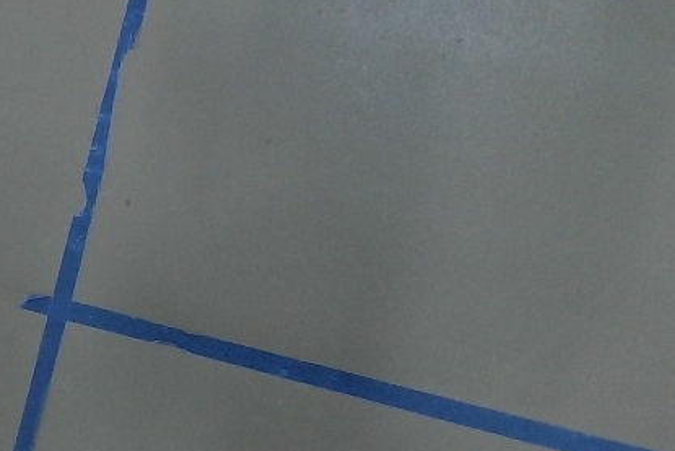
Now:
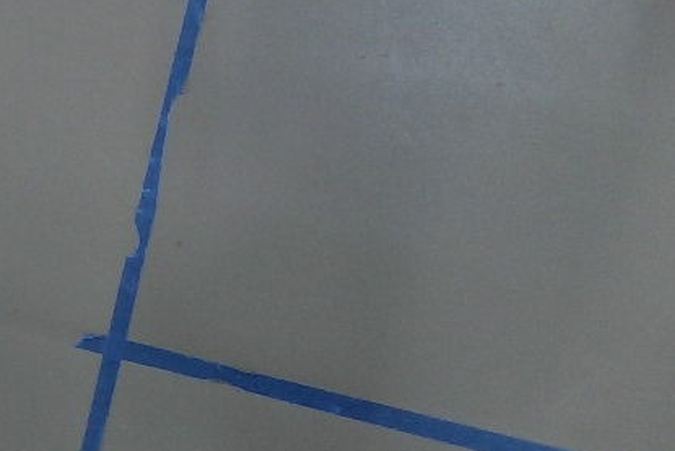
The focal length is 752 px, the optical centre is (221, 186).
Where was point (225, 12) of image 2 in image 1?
out of view
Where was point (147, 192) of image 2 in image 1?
[95, 150]
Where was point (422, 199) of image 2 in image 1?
[376, 158]
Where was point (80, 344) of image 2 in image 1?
[24, 305]
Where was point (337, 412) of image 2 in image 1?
[285, 376]
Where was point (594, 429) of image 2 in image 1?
[548, 395]
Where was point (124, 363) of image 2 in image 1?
[69, 325]
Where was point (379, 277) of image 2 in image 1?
[331, 238]
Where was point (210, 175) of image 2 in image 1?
[160, 131]
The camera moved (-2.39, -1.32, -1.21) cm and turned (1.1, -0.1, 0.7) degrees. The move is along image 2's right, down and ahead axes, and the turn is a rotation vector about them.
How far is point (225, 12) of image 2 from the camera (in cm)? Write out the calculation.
In image 1: out of view, so can't triangulate
Estimated depth ≈ 38.9 cm
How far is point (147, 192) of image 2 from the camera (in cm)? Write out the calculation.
In image 1: (95, 150)
Lens distortion: small
Without the rotation = (95, 150) rotated by (-1.1, 0.1, -0.7) degrees = (96, 166)
Shift in x = 96 - 147 = -51 px
Pixels from centre = 96 - 221 = -125 px
Depth = (focal length × move right - pixels from centre × move ahead) / shift = (752 × (-2.39) - (-125) × (-1.21)) / (-51) = (-1797.28 - 151.25) / (-51) = -1948.53 / (-51) = 38.2 cm
